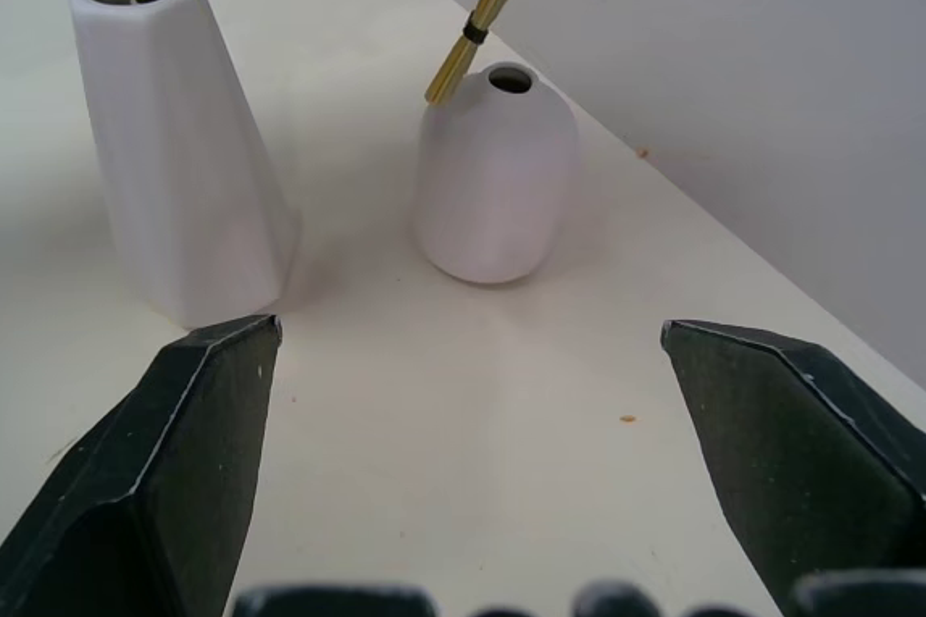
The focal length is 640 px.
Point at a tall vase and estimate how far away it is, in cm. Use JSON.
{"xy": [202, 217], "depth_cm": 24.7}
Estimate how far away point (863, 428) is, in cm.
6.3
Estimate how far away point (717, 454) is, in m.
0.088
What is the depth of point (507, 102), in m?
0.259
